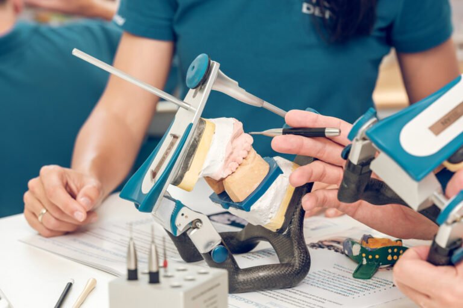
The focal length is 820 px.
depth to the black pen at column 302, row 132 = 75.1 centimetres
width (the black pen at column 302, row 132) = 0.8 centimetres
